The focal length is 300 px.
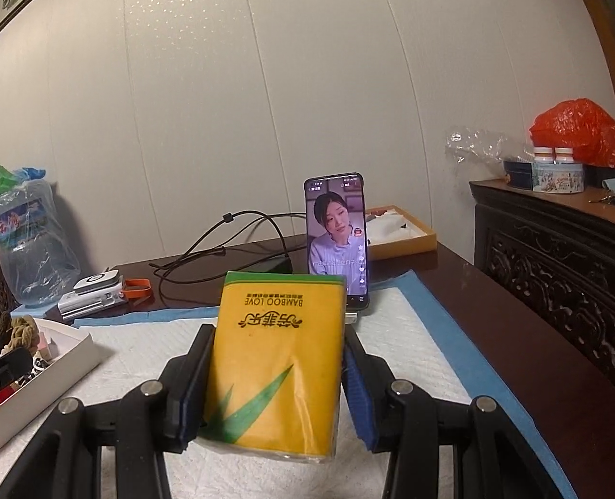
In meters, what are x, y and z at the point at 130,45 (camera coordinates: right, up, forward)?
(-0.515, 0.631, 0.620)

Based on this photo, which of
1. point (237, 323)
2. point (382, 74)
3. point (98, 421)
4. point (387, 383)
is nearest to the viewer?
point (98, 421)

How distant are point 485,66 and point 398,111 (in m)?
0.351

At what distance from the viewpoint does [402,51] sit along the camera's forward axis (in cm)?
64.5

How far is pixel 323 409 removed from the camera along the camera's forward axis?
8.5 cm

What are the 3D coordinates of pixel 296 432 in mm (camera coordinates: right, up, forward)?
(-2, -56, 79)

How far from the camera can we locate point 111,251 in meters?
0.815

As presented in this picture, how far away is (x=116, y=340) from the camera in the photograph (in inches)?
13.80

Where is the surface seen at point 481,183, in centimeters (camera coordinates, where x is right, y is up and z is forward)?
(49.1, 18.5, 71.4)

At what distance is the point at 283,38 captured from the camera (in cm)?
64.0

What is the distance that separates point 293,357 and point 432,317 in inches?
10.24

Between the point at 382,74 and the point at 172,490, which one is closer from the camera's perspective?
the point at 172,490

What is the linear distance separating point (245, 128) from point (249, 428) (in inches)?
29.56

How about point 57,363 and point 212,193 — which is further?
point 212,193

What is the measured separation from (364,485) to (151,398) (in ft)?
0.498

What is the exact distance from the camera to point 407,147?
0.727m

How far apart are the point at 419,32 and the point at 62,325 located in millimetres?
1048

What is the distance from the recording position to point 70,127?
68.6cm

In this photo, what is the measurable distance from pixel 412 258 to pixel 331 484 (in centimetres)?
39.3

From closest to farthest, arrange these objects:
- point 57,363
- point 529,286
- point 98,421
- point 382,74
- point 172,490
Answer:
point 98,421 < point 172,490 < point 57,363 < point 529,286 < point 382,74

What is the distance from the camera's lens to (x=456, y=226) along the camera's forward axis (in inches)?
31.12

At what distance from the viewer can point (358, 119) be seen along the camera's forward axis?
0.709m
